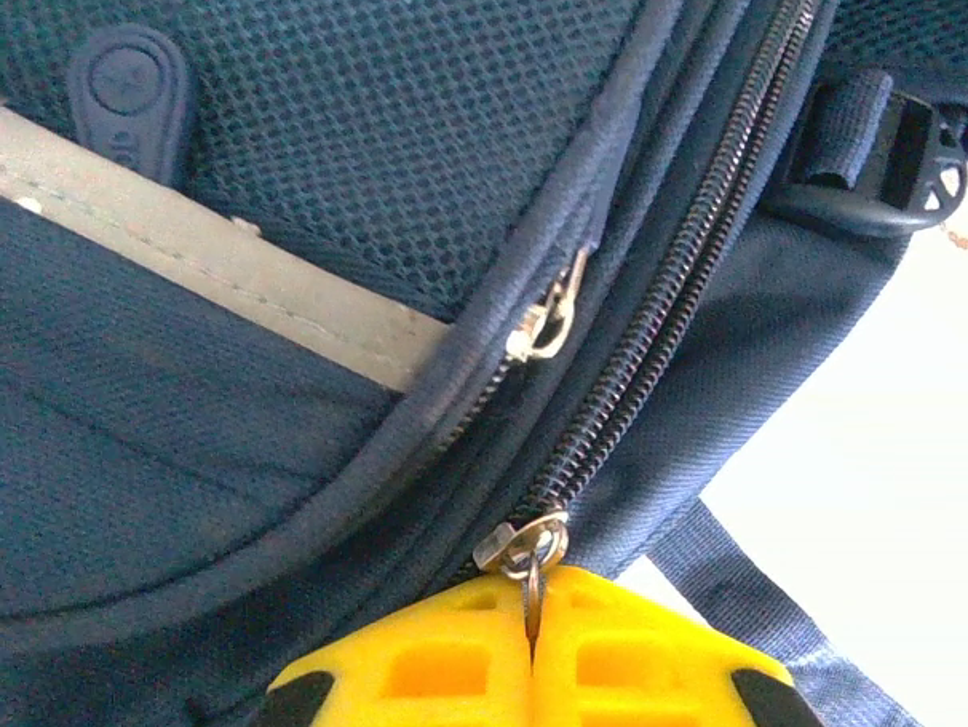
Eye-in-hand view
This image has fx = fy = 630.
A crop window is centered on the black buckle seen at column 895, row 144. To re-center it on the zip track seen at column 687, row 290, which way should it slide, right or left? Left.
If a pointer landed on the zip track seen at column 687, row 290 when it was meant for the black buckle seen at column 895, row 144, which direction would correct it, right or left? Right.
